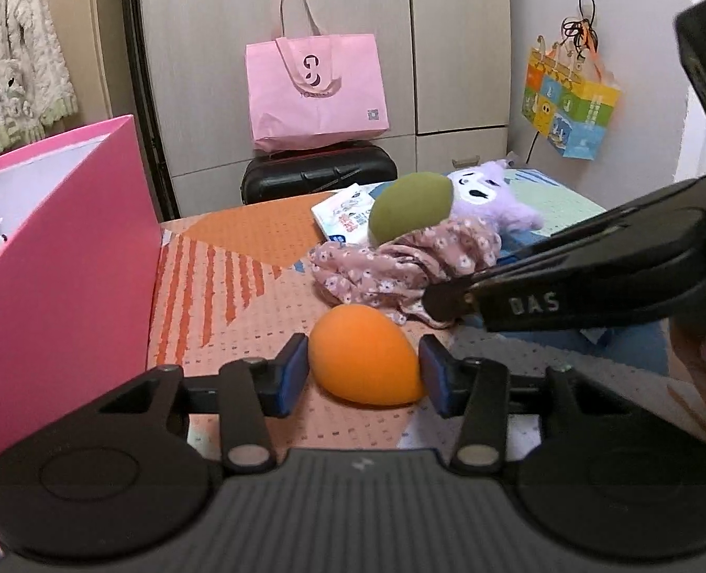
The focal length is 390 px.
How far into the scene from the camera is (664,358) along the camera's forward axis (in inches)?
6.28

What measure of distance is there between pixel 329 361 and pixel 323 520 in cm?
9.6

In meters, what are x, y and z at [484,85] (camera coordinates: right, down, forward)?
(0.399, -0.604, 1.023)

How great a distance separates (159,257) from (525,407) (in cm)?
27.6

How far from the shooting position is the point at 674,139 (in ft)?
1.78

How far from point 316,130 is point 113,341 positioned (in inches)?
30.15

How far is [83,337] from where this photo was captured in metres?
0.12

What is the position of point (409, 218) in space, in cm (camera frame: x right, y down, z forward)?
(3.0, -3.5, 20.1)

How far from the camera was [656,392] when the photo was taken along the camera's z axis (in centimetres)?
14.4

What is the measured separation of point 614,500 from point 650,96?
2.903 ft

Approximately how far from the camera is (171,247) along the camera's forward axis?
29.3 cm

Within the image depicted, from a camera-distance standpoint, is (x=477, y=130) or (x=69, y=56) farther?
(x=477, y=130)

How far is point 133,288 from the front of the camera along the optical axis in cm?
19.6

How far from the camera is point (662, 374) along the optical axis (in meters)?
0.15

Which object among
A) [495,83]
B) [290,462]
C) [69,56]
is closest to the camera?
[290,462]

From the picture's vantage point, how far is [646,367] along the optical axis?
0.519 ft

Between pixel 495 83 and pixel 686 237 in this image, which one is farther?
pixel 495 83

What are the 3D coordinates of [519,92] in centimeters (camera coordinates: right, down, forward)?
(52.0, -59.6, 102.9)

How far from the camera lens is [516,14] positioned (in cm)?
90.9

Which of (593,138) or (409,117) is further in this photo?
(409,117)

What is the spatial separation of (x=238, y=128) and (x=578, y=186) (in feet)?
2.98

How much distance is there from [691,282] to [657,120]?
82.2 cm

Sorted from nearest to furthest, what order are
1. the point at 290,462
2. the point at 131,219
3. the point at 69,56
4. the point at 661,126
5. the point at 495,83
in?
the point at 290,462 < the point at 131,219 < the point at 661,126 < the point at 69,56 < the point at 495,83
